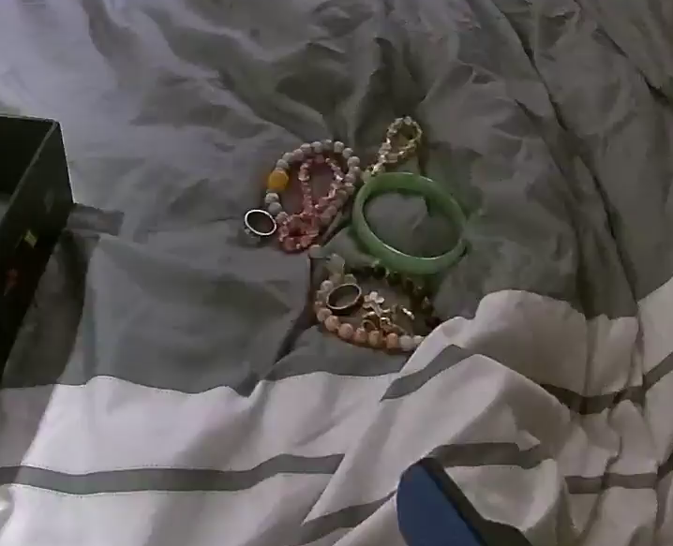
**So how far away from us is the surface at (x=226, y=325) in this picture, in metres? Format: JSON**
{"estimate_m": 0.285}

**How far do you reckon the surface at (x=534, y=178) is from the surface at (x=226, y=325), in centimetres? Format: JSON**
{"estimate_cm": 20.4}

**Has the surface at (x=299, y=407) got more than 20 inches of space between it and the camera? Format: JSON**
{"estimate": false}

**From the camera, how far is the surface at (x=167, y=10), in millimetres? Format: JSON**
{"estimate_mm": 459}

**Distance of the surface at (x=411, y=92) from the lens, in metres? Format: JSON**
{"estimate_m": 0.426}

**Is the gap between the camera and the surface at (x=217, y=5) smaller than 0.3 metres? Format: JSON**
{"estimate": false}

